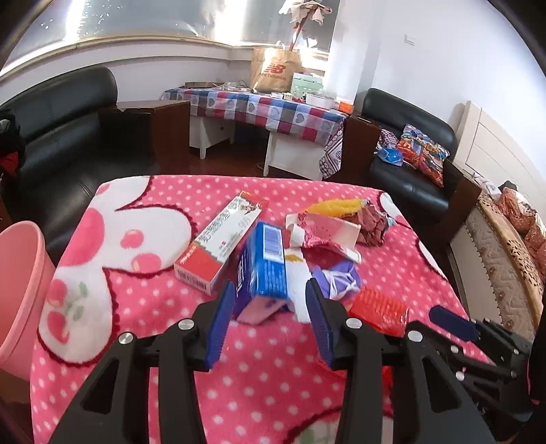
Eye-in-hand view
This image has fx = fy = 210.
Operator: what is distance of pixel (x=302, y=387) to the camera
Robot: 0.133 m
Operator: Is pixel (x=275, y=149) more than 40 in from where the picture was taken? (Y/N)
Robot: Y
